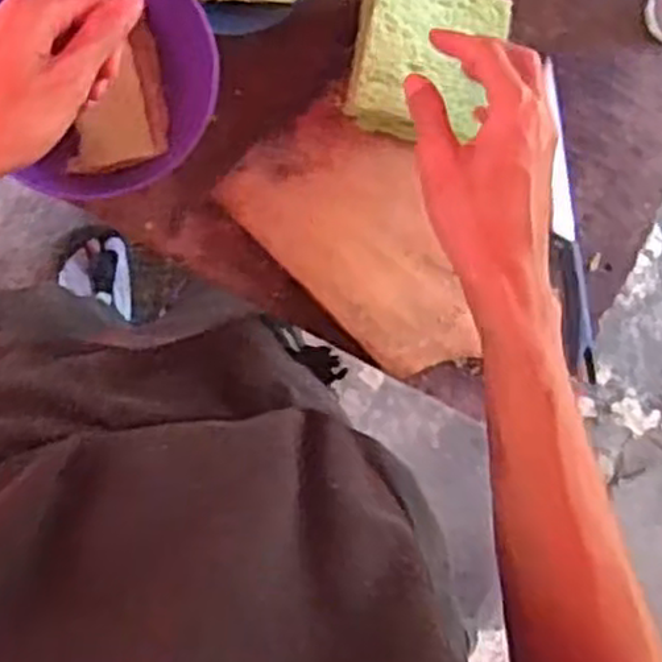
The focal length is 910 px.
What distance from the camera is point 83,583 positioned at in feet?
1.147

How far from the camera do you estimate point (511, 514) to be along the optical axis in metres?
0.480

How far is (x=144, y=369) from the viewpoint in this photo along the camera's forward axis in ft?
1.699

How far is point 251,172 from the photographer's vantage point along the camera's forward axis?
1.984 feet

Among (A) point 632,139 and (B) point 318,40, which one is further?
(A) point 632,139

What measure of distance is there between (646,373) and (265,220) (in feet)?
4.010

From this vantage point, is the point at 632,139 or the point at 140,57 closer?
the point at 140,57

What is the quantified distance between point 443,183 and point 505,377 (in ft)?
0.345

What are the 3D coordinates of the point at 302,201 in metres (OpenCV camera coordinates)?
(-0.019, -0.089, 0.614)

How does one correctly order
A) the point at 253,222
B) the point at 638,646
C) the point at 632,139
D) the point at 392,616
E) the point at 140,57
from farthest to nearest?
the point at 632,139 > the point at 253,222 > the point at 140,57 > the point at 638,646 > the point at 392,616

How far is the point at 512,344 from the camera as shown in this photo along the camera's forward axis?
0.477m

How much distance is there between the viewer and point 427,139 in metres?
0.494

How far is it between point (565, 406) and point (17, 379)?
28.9 cm

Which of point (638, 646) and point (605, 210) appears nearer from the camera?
point (638, 646)

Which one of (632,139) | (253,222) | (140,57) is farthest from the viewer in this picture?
(632,139)

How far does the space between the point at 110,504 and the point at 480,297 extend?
214mm

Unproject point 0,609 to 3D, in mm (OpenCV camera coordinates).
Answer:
(-118, 97, 335)

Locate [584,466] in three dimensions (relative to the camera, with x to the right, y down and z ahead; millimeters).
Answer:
(125, 64, 476)

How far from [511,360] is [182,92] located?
0.824ft

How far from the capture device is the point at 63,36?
428 millimetres

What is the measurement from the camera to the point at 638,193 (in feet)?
2.278

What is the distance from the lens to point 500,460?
48.5 centimetres

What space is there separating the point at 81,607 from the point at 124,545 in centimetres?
3.2
